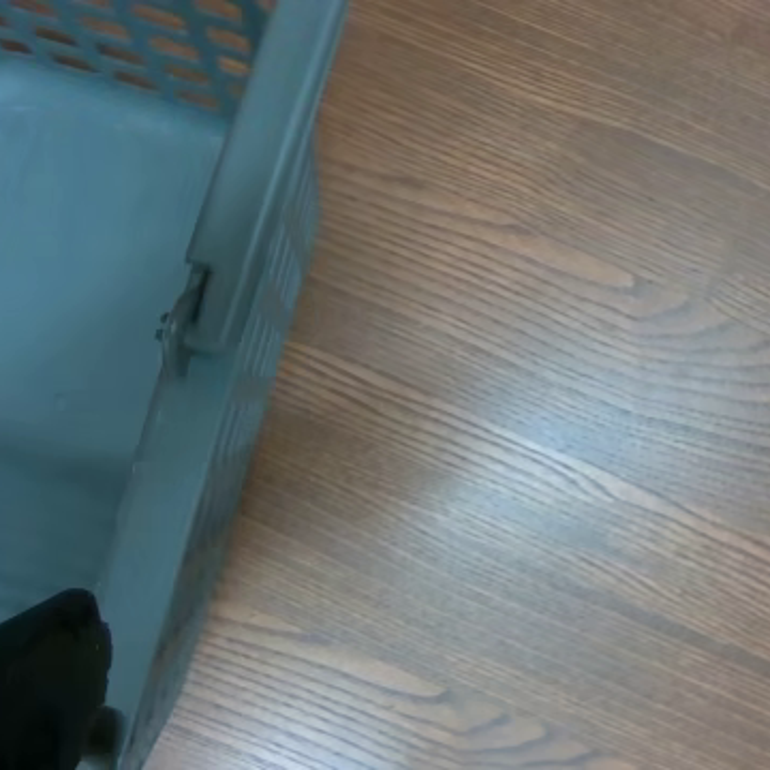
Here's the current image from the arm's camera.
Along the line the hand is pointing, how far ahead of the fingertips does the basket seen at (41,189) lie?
34.5 cm.
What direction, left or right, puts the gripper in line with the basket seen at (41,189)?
Left.
